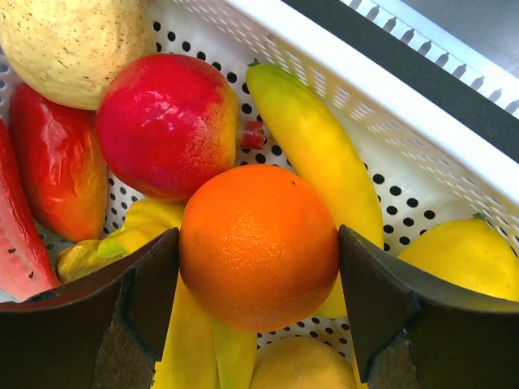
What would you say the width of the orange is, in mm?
About 65 mm
